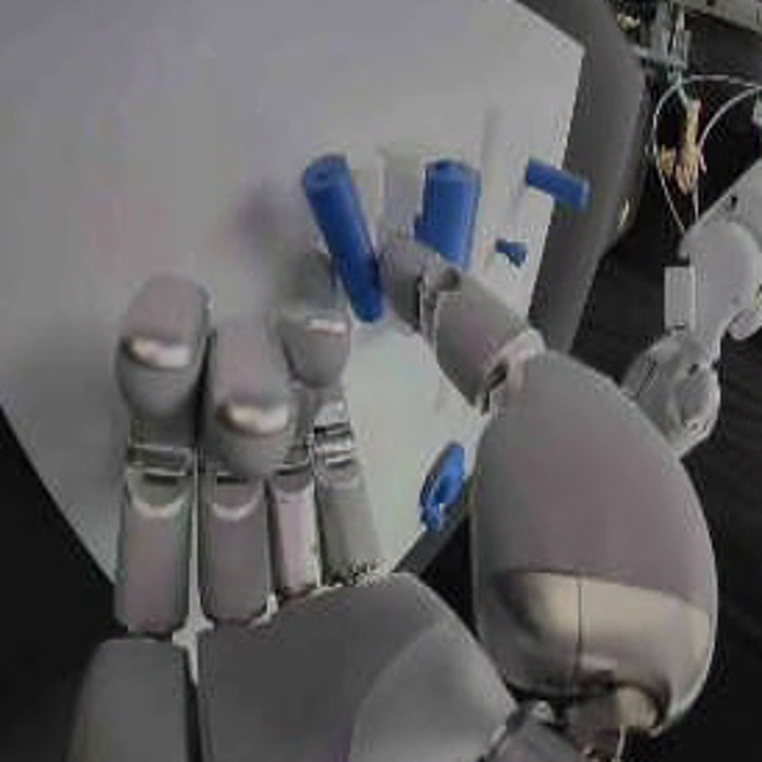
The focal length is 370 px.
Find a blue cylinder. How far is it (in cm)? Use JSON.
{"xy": [326, 184], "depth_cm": 9.8}
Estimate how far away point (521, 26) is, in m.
0.170
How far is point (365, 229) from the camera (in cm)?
11.5
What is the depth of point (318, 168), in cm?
10.4
